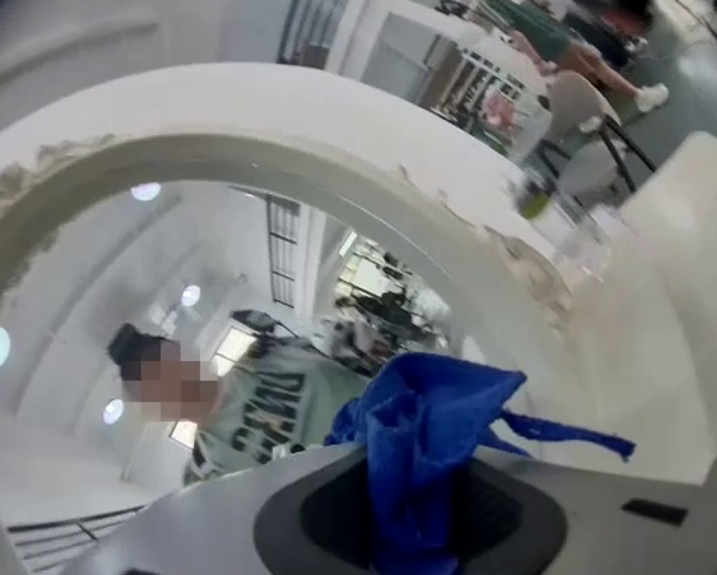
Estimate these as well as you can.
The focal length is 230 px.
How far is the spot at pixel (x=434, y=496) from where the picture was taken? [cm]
5.1
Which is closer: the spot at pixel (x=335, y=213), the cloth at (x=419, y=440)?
cloth at (x=419, y=440)
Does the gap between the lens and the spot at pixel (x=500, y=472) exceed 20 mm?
Yes
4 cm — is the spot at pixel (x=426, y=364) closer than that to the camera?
No
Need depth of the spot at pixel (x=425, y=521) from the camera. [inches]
1.9
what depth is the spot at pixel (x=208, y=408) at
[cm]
45.4
